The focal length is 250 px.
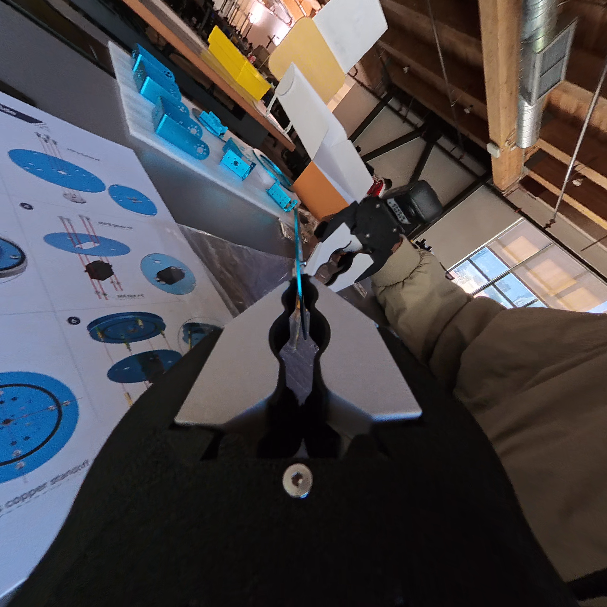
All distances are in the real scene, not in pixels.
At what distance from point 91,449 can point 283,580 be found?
10.8cm

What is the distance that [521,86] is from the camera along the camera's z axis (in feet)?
9.57

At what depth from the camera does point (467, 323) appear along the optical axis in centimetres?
41.9

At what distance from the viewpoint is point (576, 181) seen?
13.333 ft

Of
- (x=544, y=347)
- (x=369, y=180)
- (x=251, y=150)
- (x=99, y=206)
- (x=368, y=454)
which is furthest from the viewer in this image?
(x=369, y=180)

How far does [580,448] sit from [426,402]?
0.993 ft

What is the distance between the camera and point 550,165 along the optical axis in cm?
450.3

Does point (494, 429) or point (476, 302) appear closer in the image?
point (494, 429)

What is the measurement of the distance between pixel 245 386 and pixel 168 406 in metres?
0.02

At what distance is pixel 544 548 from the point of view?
214 mm

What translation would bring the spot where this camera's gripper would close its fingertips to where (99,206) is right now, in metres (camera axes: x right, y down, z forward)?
(-0.149, -0.056, 0.033)

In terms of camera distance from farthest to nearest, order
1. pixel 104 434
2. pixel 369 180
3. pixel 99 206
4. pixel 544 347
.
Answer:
1. pixel 369 180
2. pixel 544 347
3. pixel 99 206
4. pixel 104 434

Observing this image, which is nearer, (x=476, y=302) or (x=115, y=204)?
(x=115, y=204)

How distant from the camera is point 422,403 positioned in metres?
0.07

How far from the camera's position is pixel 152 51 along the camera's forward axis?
90.1 centimetres

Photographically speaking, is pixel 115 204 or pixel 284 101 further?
pixel 284 101

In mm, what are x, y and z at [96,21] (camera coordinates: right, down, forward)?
(-674, -918, 828)

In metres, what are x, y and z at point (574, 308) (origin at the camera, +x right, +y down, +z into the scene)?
(5.034, 0.085, 4.734)

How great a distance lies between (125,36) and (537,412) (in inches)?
56.78

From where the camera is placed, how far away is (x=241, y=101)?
1069 millimetres

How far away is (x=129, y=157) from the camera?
249 mm

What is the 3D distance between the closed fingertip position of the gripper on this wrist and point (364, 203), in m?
0.23

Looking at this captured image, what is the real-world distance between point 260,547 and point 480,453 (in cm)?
5.0

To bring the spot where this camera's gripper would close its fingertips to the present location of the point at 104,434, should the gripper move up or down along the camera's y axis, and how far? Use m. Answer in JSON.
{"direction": "down", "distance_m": 0.071}

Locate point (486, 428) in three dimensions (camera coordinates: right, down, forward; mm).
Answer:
(228, 156, 318)

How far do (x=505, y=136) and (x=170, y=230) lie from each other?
5618 millimetres

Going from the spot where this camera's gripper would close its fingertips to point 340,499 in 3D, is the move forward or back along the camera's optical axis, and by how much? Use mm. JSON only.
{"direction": "back", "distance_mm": 105}
